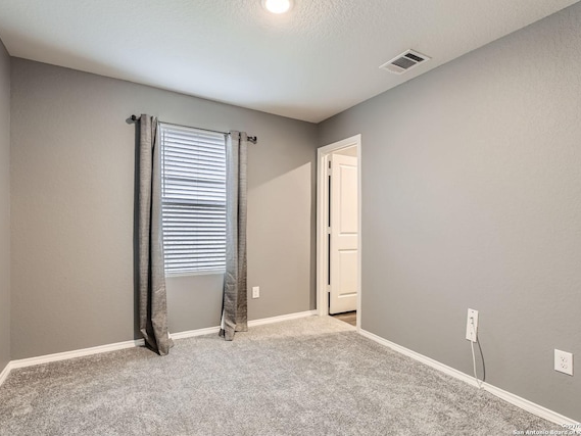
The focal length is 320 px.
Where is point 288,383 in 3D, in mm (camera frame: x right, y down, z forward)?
(-17, 1152, 2206)

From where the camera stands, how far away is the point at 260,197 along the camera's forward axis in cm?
349

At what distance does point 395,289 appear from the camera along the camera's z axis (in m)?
2.90

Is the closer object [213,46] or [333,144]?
[213,46]

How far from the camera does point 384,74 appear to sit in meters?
2.66

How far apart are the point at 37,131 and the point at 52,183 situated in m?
0.41

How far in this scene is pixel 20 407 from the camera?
1.84m

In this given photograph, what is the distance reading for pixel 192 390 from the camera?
2.09 m

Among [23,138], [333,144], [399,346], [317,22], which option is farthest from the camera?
[333,144]

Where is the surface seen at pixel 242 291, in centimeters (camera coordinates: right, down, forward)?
(-50, 76, 326)

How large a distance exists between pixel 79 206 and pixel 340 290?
297cm

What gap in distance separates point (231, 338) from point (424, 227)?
6.62 feet

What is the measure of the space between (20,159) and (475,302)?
3526 mm

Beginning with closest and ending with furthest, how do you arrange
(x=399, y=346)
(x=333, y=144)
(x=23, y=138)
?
1. (x=23, y=138)
2. (x=399, y=346)
3. (x=333, y=144)

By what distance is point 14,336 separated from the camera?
2.33m

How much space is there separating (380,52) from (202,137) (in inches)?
70.6

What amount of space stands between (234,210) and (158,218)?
0.73 metres

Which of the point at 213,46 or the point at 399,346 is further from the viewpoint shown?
the point at 399,346

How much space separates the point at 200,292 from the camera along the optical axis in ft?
10.3

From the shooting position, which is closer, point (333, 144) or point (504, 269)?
point (504, 269)

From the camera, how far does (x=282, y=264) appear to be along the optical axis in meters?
3.65

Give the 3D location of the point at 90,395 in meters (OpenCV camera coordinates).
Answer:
(-1.28, 1.13, 1.98)

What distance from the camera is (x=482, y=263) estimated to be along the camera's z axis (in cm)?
226
